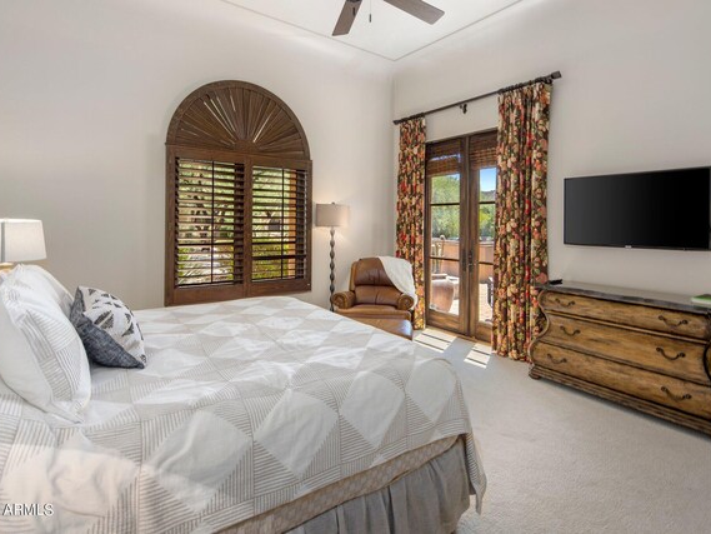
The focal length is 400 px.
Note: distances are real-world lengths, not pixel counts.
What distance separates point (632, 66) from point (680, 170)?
986 mm

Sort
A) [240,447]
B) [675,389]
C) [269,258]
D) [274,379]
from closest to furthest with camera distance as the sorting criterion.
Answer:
[240,447], [274,379], [675,389], [269,258]

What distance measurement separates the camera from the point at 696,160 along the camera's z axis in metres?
2.89

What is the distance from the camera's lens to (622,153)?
329cm

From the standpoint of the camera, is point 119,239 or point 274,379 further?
point 119,239

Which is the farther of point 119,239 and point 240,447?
point 119,239

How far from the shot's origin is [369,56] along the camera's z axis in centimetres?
497

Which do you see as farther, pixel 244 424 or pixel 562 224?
pixel 562 224

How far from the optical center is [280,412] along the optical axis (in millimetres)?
1304

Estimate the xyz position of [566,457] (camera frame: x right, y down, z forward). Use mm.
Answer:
(1237, 1112, 2332)

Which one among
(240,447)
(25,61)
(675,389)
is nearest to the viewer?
(240,447)

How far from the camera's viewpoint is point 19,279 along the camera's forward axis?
1.57 m

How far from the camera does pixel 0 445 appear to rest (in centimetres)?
101

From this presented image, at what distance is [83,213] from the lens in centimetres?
347

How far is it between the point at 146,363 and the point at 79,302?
427mm

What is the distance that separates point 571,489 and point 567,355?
1448 millimetres

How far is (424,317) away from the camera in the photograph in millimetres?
5244

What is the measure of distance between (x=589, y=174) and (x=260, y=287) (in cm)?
337

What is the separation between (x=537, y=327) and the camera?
149 inches

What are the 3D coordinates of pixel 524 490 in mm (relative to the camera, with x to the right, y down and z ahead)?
(862, 1142, 2039)

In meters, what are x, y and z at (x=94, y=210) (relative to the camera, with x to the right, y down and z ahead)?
(-2.24, -0.48, 3.51)

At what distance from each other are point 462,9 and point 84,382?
427 centimetres

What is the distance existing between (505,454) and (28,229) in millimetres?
3376
